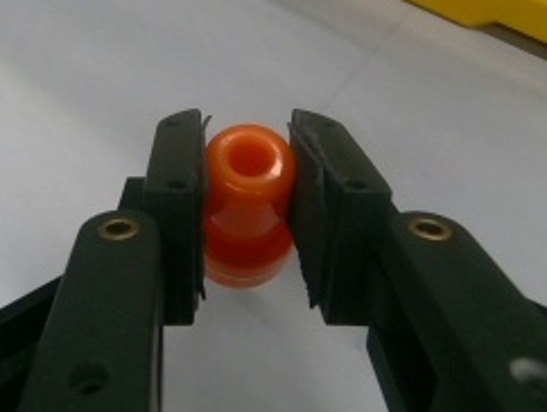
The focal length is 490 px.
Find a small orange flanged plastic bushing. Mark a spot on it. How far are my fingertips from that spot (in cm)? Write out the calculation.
Where the fingertips would meet: pixel (245, 177), depth ≈ 11.2 cm
Small orange flanged plastic bushing: pixel (249, 157), depth ≈ 10.0 cm
Forward = object depth - fingertip depth = 10.0 - 11.2 = -1.2 cm
Right of the fingertips ≈ 0.0 cm
Down from the fingertips ≈ -0.5 cm
Total distance = √(forward² + right² + down²) = √((-1.2)² + 0.0² + (-0.5)²) = 1.3 cm
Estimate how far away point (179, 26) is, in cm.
20.4
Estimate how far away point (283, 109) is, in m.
0.179
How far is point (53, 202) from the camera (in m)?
0.151
